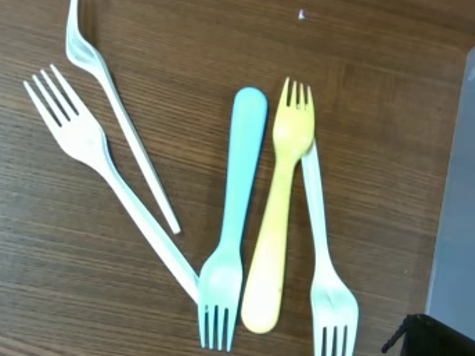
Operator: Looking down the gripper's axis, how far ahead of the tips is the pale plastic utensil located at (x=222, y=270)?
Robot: The remaining forward travel before the fingers are even with the pale plastic utensil located at (x=222, y=270) is 14.0 cm.
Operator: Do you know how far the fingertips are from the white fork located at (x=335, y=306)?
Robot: The gap from the gripper tips to the white fork located at (x=335, y=306) is around 19.2 cm.
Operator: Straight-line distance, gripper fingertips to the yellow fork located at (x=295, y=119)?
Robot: Right now, the yellow fork located at (x=295, y=119) is 21.1 cm from the gripper tips.
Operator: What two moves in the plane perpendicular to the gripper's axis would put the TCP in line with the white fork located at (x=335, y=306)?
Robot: Aligning the claw with the white fork located at (x=335, y=306) in the tool frame takes 8.5 cm right and 11.1 cm down.
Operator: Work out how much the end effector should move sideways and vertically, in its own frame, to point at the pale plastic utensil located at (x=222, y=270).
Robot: The sideways and vertical offset from the gripper's axis to the pale plastic utensil located at (x=222, y=270) is 1.9 cm right and 9.1 cm down.
